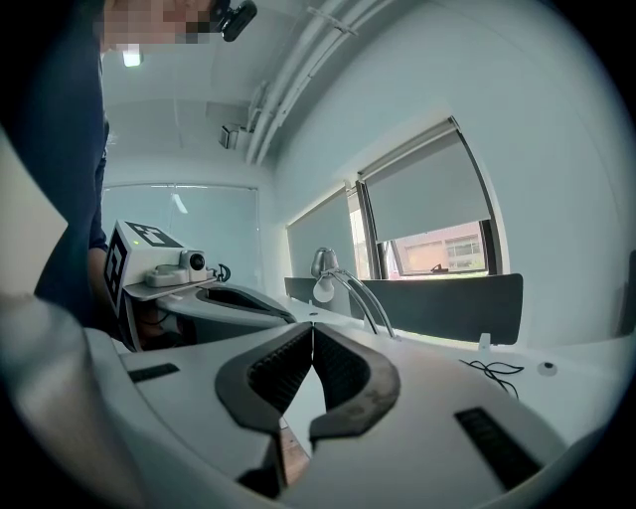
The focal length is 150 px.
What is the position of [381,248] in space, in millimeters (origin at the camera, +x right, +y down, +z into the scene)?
(475, -29, 1060)

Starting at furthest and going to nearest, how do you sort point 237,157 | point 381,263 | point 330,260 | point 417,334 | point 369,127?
point 237,157
point 381,263
point 369,127
point 417,334
point 330,260

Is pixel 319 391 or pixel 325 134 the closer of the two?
pixel 319 391

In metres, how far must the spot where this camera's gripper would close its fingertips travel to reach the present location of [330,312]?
1.052

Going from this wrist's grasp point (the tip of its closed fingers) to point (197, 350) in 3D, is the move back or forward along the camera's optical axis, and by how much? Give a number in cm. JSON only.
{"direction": "back", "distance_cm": 5.3}

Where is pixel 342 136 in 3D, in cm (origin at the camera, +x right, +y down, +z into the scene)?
(18.8, -85.1, 94.2)

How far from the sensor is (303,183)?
1452 millimetres

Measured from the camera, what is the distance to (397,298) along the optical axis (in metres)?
0.611

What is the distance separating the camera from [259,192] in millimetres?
2059

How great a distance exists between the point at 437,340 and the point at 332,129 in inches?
59.02

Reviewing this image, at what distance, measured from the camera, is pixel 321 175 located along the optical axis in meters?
1.197

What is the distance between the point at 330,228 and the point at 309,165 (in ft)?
2.150

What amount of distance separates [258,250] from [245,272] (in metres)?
0.356

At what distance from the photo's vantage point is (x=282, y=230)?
2.176 metres

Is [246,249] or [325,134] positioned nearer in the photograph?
[325,134]

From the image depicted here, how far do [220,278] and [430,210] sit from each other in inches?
70.54

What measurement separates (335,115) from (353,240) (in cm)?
103.6

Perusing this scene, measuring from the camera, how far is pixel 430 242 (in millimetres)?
925

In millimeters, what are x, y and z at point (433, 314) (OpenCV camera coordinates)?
(452, 243, 470)

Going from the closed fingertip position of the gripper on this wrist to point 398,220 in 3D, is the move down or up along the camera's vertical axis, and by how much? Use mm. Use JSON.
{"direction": "up", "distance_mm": 251}

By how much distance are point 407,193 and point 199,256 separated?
3.299ft

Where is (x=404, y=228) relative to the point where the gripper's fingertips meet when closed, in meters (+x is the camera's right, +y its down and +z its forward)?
(0.544, -0.198, 0.727)

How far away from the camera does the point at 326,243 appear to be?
4.537ft

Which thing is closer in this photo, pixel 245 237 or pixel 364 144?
pixel 364 144

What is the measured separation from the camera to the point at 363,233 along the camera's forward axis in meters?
1.105

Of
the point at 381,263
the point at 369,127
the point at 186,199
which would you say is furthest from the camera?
the point at 186,199

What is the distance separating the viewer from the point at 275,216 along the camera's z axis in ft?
7.047
